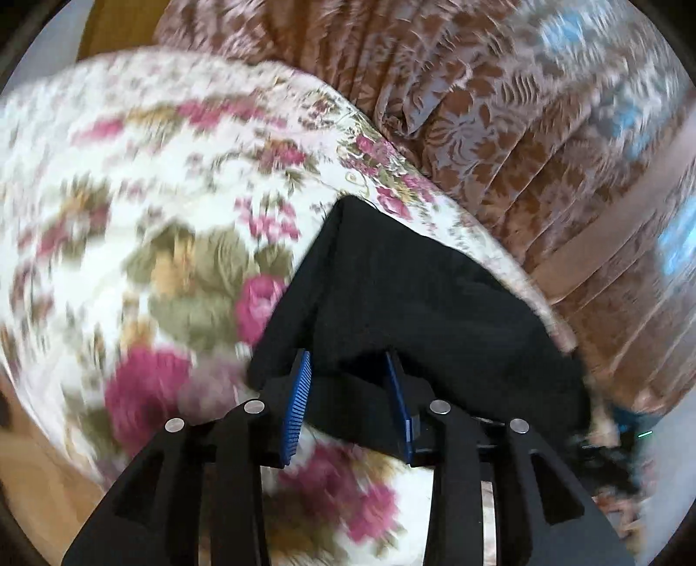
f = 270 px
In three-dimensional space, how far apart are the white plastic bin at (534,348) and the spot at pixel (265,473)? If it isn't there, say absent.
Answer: absent
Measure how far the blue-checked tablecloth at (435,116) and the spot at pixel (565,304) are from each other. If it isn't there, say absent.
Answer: absent
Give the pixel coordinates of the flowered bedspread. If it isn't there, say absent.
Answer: (131,196)
